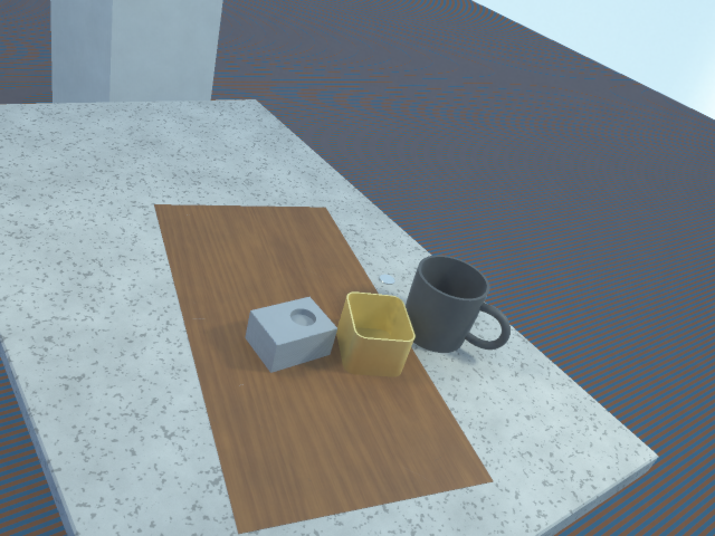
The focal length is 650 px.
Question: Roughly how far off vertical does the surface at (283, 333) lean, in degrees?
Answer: 90°.

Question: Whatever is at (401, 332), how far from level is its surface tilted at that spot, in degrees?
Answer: 90°.

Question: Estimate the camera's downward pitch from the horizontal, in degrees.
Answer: 33°.

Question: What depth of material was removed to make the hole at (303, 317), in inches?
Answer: 0.3 inches.

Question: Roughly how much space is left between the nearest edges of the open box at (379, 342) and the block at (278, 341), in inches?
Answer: 0.5 inches.

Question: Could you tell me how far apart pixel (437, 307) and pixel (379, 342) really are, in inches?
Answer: 3.4 inches.

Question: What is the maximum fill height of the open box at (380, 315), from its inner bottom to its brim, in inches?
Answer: 1.9 inches.

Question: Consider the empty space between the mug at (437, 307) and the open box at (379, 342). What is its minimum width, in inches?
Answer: 0.6 inches.

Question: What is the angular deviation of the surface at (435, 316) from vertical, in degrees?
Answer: 2°.

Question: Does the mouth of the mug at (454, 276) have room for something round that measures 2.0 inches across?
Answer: Yep.

